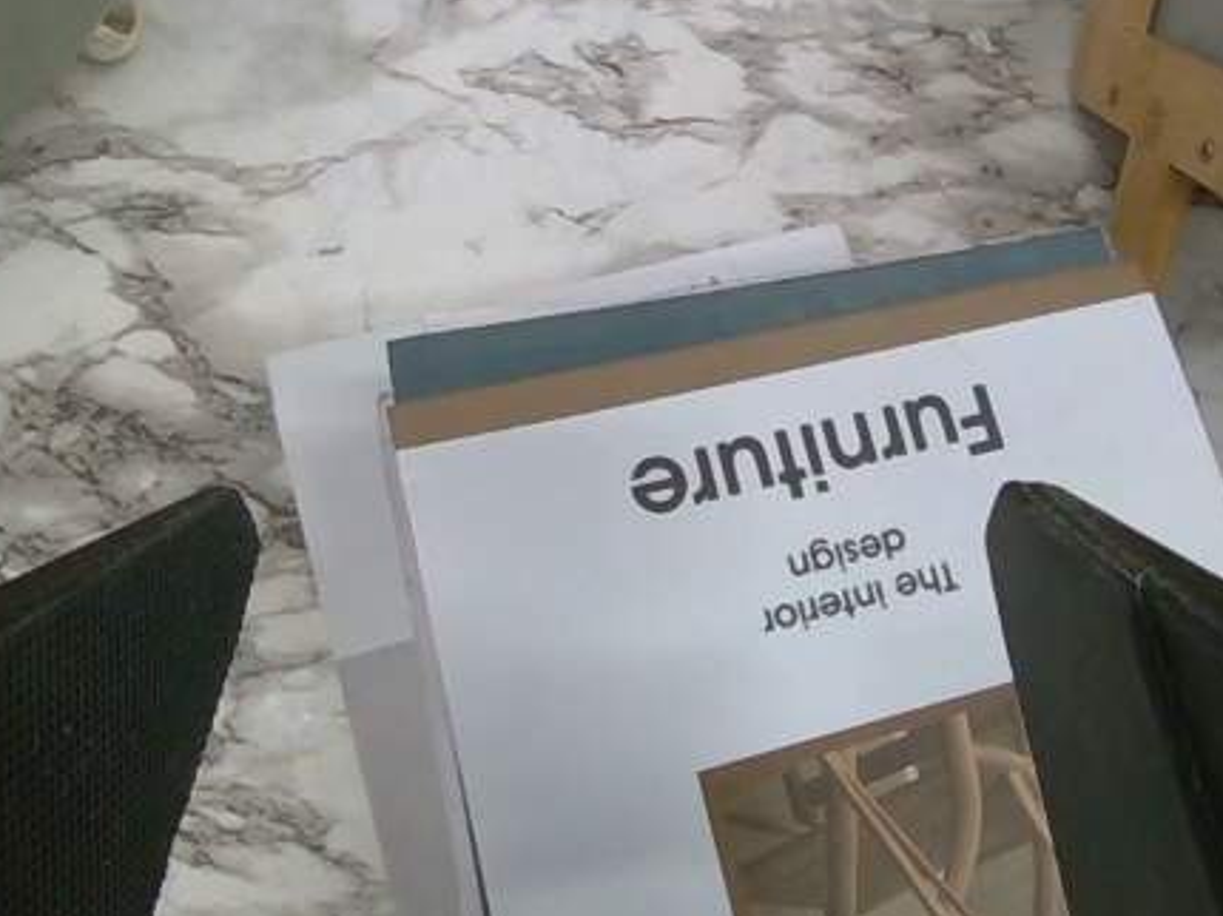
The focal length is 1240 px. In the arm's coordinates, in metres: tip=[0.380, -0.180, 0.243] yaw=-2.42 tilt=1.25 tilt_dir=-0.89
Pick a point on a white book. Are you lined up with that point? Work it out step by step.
White book: pixel (698, 513)
Where the gripper would land if lowered straight down: (574, 614)
Gap right in the image ≈ 0.021 m
Gap up in the image ≈ 0.018 m
Image right, in the arm's axes = (cos(yaw), sin(yaw)) = (cos(-2.42), sin(-2.42)) = (-0.751, -0.661)
Image up, in the arm's axes = (-sin(yaw), cos(yaw)) = (0.661, -0.751)
Move = gap right × image right + gap up × image up = 0.021 × (-0.751, -0.661) + 0.018 × (0.661, -0.751) = (-0.004, -0.027) m
Goal = tip + move = (0.380, -0.180) + (-0.004, -0.027) = (0.376, -0.207) m
Distance to move = √((-0.004)² + (-0.027)²) = 0.027 m
Lined up (within 0.02 m)? 0.027 ≥ 0.02, so no
